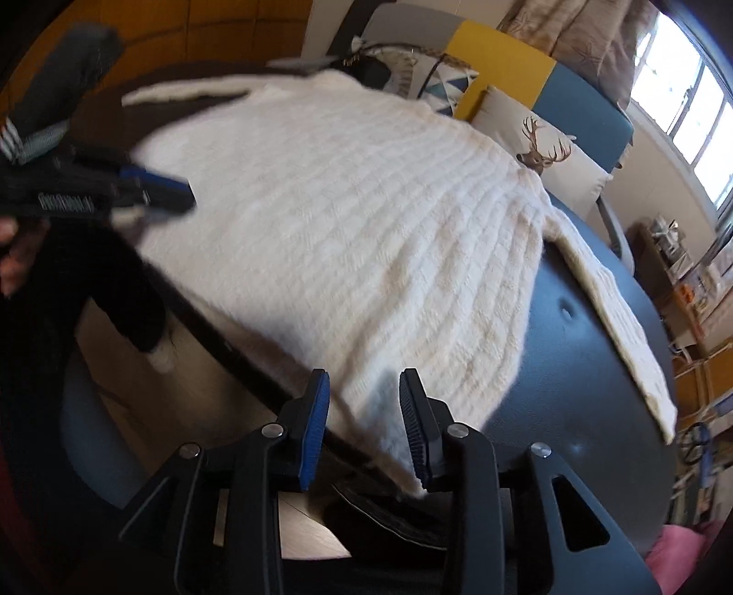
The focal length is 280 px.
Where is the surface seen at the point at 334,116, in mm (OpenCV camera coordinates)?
(-35, -244, 303)

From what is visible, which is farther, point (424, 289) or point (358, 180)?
point (358, 180)

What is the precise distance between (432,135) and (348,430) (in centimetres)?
39.5

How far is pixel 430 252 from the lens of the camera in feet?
0.620

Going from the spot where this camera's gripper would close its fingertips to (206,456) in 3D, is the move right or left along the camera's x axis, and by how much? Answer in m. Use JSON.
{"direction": "left", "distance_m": 0.047}

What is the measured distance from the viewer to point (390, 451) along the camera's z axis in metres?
0.116

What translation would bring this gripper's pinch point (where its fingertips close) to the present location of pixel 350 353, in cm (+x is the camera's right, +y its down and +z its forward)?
(-0.7, -1.4, 0.5)

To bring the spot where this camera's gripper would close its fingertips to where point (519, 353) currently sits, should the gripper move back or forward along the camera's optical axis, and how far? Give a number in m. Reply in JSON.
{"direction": "forward", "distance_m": 0.030}

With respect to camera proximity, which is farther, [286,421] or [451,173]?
[451,173]

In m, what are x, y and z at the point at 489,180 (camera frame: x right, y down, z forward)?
(0.159, -0.157, 0.302)

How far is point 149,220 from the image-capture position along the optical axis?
0.152 m

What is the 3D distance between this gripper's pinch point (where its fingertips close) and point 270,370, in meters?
0.046

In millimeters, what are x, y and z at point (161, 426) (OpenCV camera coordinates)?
(-536, 323, 563)

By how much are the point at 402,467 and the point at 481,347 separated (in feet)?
0.272

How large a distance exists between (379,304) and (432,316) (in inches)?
1.23

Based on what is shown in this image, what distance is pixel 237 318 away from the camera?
0.438 feet

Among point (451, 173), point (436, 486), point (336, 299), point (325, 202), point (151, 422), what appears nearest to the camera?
point (436, 486)

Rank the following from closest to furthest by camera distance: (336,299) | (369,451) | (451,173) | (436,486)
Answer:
(436,486) < (369,451) < (336,299) < (451,173)

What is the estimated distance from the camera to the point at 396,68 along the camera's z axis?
0.717 metres

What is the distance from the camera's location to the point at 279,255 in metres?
0.158

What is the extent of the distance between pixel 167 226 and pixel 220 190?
0.050m

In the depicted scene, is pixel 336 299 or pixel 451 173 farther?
pixel 451 173

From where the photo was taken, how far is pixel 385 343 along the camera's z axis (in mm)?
141

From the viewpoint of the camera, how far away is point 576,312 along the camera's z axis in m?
0.234

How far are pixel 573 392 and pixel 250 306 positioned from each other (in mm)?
248

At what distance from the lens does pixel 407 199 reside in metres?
0.221

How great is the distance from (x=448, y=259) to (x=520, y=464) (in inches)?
5.90
